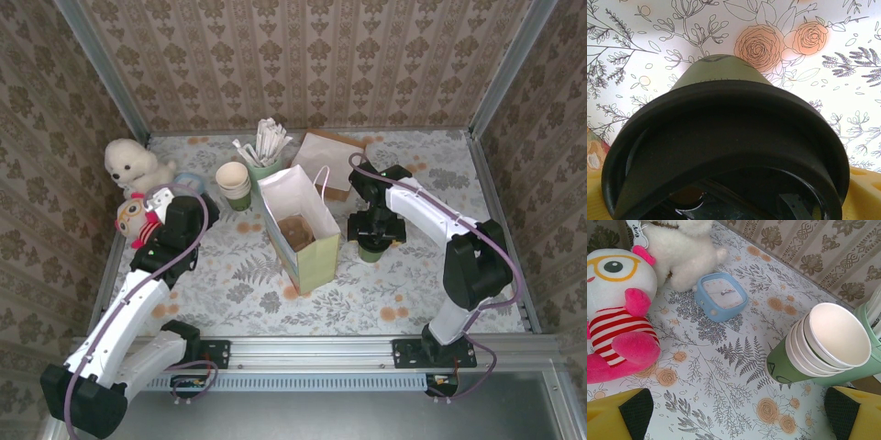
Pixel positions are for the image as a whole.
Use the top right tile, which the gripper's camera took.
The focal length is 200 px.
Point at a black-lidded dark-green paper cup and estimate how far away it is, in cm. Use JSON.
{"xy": [727, 128], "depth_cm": 5.9}
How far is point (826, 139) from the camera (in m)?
0.070
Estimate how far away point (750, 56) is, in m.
0.162
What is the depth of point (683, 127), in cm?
6.4
